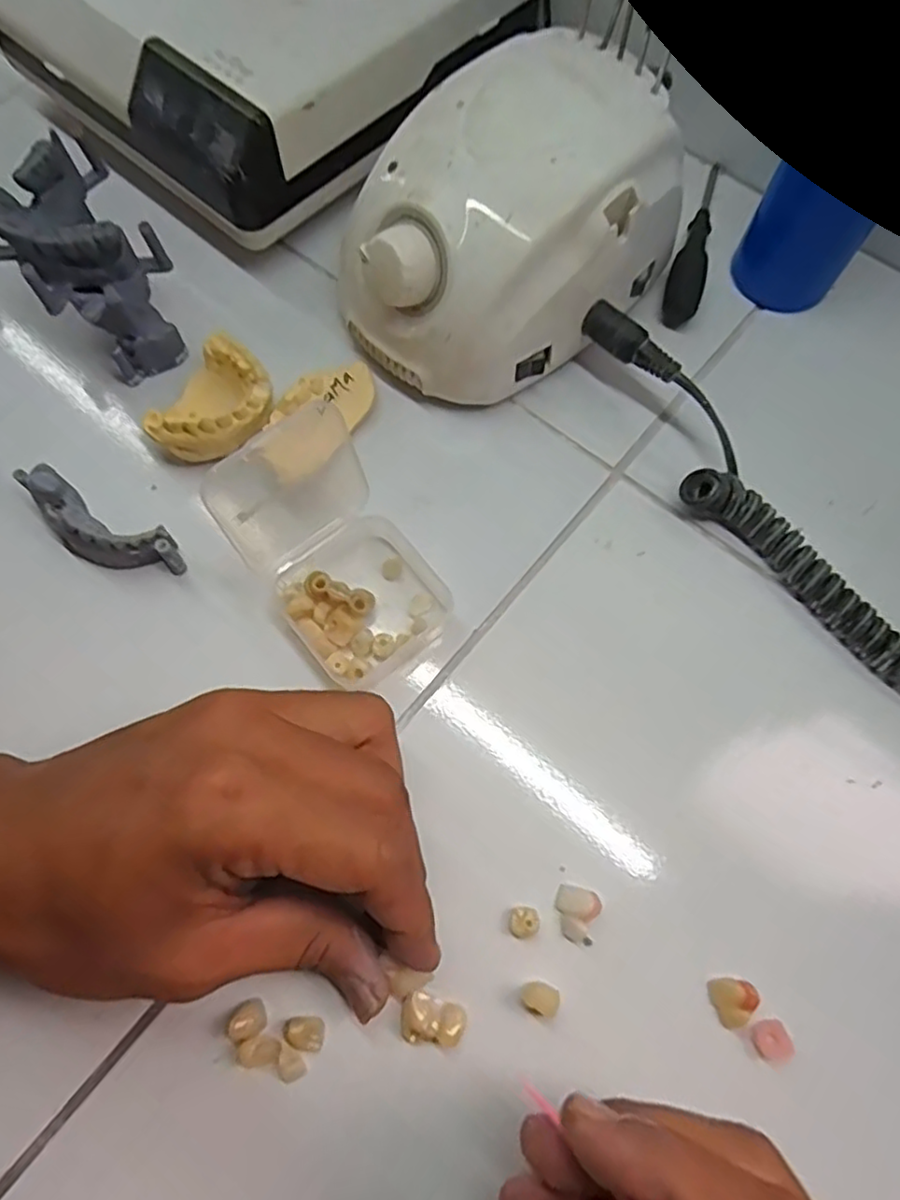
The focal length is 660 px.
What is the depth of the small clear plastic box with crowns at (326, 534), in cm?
26.9
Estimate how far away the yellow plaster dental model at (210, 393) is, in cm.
28.2
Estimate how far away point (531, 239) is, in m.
0.24
